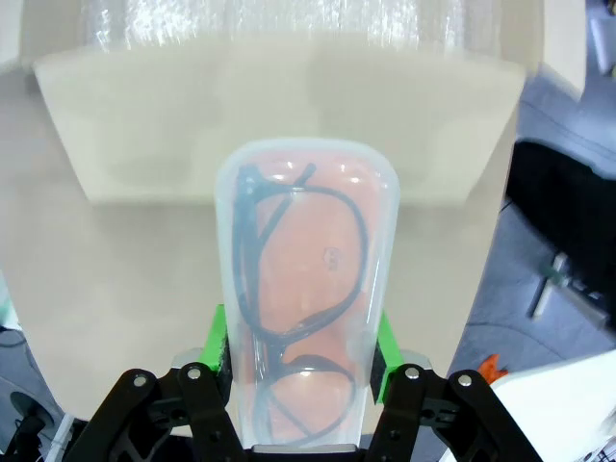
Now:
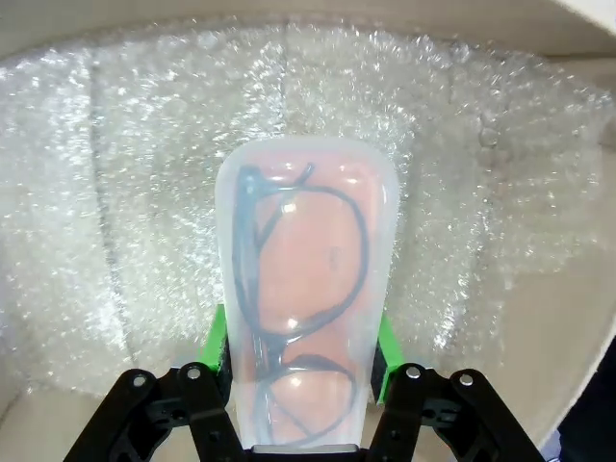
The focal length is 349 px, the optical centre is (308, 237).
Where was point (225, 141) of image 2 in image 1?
out of view
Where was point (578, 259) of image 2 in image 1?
out of view
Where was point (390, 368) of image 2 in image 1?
on the gripper
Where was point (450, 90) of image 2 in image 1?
out of view
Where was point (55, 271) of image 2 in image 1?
out of view
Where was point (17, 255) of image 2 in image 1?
out of view
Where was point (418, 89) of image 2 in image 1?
out of view
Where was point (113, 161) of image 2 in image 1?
out of view
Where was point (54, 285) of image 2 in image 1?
out of view
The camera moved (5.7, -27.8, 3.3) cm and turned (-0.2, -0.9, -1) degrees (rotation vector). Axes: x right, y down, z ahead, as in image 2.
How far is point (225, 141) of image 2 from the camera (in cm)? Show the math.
Same point in image 1: out of view, so can't triangulate
Estimated depth ~ 15.6 cm
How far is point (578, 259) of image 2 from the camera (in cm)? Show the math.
Same point in image 1: out of view, so can't triangulate
Estimated depth ~ 11.5 cm
